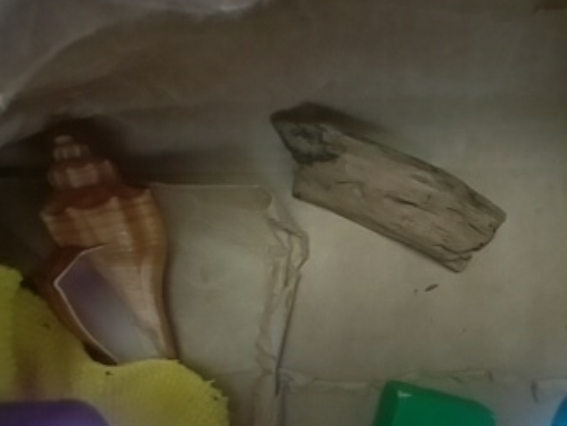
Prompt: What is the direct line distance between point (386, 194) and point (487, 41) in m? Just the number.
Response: 0.047

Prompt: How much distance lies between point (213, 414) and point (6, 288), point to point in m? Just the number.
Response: 0.053

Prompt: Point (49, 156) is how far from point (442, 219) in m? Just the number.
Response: 0.105

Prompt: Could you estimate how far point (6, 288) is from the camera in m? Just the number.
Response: 0.118

